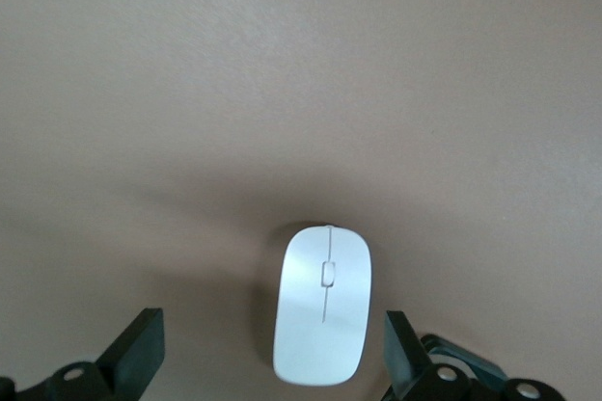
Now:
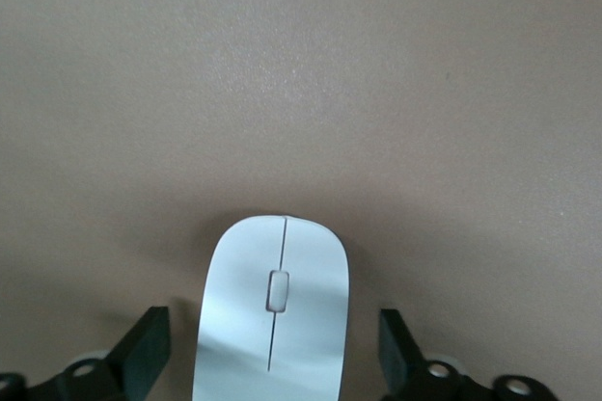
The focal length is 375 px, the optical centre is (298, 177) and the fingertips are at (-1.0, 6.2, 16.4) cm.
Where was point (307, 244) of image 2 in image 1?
[345, 245]
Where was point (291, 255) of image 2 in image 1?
[335, 252]
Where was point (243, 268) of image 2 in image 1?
[306, 260]
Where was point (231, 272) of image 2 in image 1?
[299, 262]
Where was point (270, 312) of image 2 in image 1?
[324, 287]
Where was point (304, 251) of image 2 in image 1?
[343, 249]
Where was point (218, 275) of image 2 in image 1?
[291, 263]
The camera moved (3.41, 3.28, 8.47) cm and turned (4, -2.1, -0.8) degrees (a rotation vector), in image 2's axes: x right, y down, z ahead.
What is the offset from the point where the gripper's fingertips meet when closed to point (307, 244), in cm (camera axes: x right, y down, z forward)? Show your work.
Match in image 1: (345, 245)
Lens distortion: small
Corrected for the turn = (345, 245) rotated by (-4, 2.1, 0.8) degrees = (359, 274)
Shift in x = 359 − 307 = 52 px
Pixels from centre = 359 − 298 = 61 px
Depth = (focal length × move right − pixels from centre × move ahead) ÷ shift = (375 × 3.41 − 61 × 8.47) ÷ 52 = (1278.75 − 516.67) ÷ 52 = 762.08 ÷ 52 = 14.7 cm
Right of the camera = (x − centre x) × depth ÷ focal length = (307 − 298) × 14.7 ÷ 375 = 0.4 cm
Down from the camera = (y − centre y) × depth ÷ focal length = (244 − 177) × 14.7 ÷ 375 = 2.6 cm
Offset = (right, down, depth) − fingertips = (0.4, 2.6, 14.7) − (-1.0, 6.2, 16.4) = (1.4, -3.6, -1.7) cm
Between the fingers? no
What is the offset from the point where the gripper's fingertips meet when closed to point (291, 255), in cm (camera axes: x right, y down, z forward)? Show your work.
Match in image 1: (335, 252)
Lens distortion: small
Corrected for the turn = (335, 252) rotated by (-4, 2.1, 0.8) degrees = (348, 281)
Shift in x = 348 − 291 = 57 px
Pixels from centre = 348 − 298 = 50 px
Depth = (focal length × move right − pixels from centre × move ahead) ÷ shift = (375 × 3.41 − 50 × 8.47) ÷ 57 = (1278.75 − 423.5) ÷ 57 = 855.25 ÷ 57 = 15.0 cm
Right of the camera = (x − centre x) × depth ÷ focal length = (291 − 298) × 15.0 ÷ 375 = -0.3 cm
Down from the camera = (y − centre y) × depth ÷ focal length = (255 − 177) × 15.0 ÷ 375 = 3.1 cm
Offset = (right, down, depth) − fingertips = (-0.3, 3.1, 15.0) − (-1.0, 6.2, 16.4) = (0.7, -3.1, -1.4) cm
Between the fingers? no
